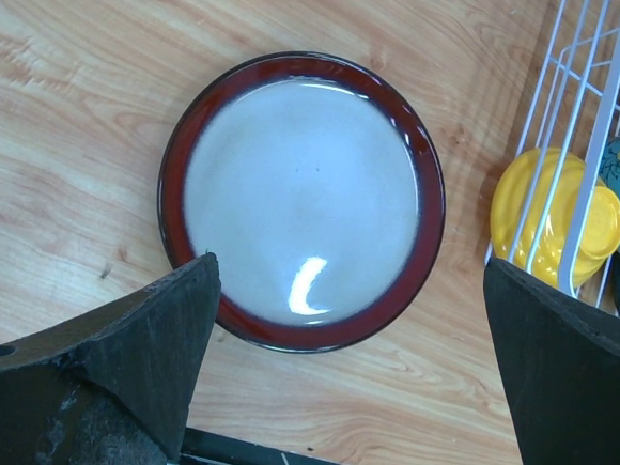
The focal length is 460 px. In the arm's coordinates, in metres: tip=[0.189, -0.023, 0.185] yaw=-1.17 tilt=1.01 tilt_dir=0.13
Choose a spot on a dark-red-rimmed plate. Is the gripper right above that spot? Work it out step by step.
Dark-red-rimmed plate: pixel (300, 198)
Going straight down, the gripper lands at: (247, 253)
Error right in the image: about 0.035 m
Error up in the image: about 0.039 m
Image right, in the arm's axes = (cos(yaw), sin(yaw)) = (cos(-1.17), sin(-1.17)) = (0.390, -0.921)
Image up, in the arm's axes = (-sin(yaw), cos(yaw)) = (0.921, 0.390)
Move = error right * image right + error up * image up = 0.035 * (0.390, -0.921) + 0.039 * (0.921, 0.390) = (0.050, -0.017) m
Target = tip + move = (0.189, -0.023) + (0.050, -0.017) = (0.239, -0.040) m
Length of the move = sqrt(0.050^2 + (-0.017)^2) = 0.053 m
Lined up (within 0.02 m)? 0.053 >= 0.02, so no
